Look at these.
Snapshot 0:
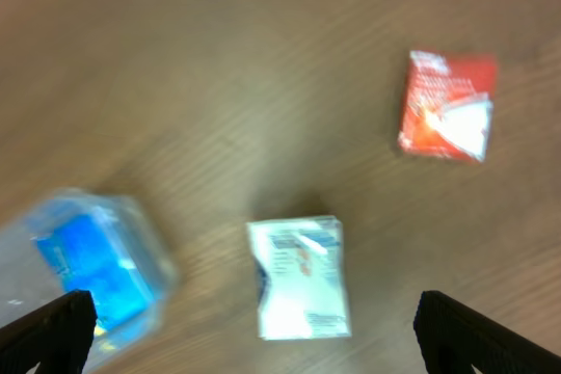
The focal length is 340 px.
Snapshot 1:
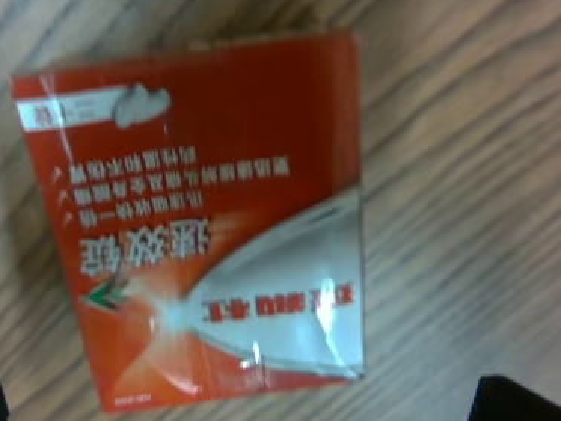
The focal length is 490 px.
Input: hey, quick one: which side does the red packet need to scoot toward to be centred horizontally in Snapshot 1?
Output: right
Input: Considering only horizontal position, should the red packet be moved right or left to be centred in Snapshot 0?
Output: left
